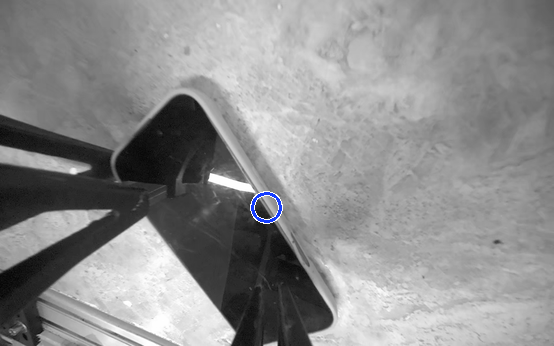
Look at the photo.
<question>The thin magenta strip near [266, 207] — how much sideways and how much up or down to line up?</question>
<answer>right: 1 millimeter, then up: 34 millimeters</answer>
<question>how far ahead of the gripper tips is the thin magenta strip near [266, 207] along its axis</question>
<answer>roughly 23 millimeters</answer>
